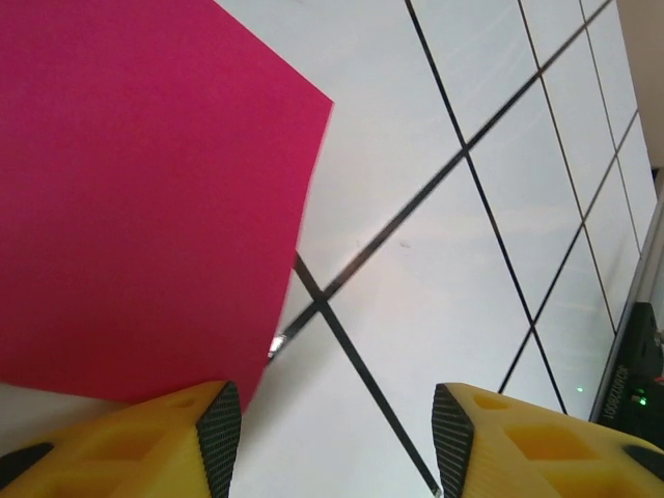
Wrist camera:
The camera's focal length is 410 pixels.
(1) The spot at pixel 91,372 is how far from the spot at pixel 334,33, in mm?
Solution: 115mm.
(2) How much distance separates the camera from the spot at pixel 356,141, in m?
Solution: 0.132m.
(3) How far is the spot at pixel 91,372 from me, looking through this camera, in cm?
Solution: 8.1cm.
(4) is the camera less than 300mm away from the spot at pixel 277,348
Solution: Yes.
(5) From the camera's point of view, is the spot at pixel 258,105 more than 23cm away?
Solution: No.
